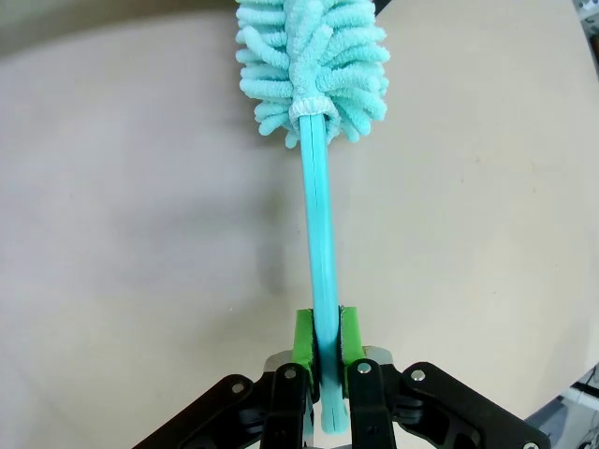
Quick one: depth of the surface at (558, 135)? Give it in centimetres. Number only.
28.4
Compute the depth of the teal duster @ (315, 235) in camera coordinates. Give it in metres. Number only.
0.124
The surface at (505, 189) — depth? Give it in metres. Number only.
0.261
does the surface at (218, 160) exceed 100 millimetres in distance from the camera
Yes
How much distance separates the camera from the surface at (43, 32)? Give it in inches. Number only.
6.3
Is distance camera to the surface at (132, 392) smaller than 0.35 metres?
Yes
